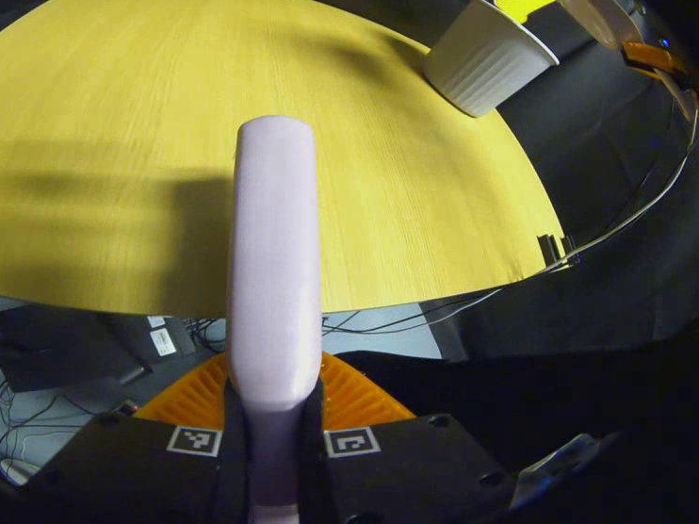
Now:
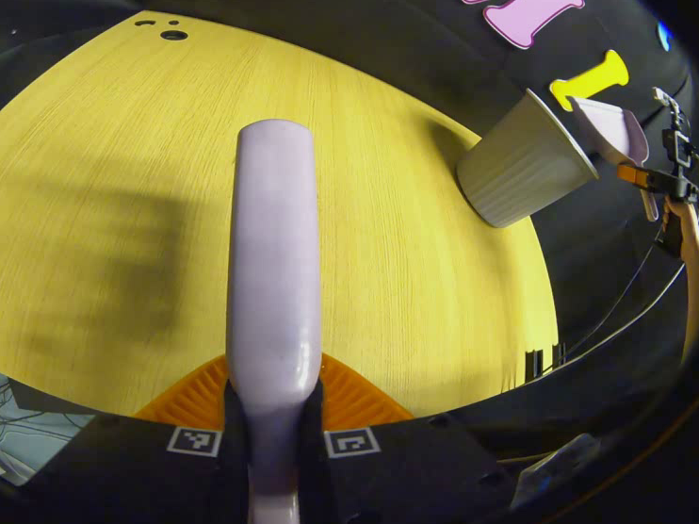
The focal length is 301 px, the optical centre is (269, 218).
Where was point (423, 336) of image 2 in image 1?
[432, 203]
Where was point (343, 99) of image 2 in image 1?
[297, 17]
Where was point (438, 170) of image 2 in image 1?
[407, 75]
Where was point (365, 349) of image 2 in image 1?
[375, 207]
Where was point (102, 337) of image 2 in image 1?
[70, 209]
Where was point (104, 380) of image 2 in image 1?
[71, 261]
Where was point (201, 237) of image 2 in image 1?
[175, 106]
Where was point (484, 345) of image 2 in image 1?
[497, 223]
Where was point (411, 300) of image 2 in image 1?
[408, 166]
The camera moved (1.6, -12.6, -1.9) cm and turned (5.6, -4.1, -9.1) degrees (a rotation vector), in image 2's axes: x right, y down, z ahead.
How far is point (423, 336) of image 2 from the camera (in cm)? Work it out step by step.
In image 1: (432, 203)
Lens distortion: too large to triangulate
Depth ≈ 31.2 cm
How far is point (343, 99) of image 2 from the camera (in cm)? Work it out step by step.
In image 1: (297, 17)
Lens distortion: too large to triangulate
Depth ≈ 51.1 cm
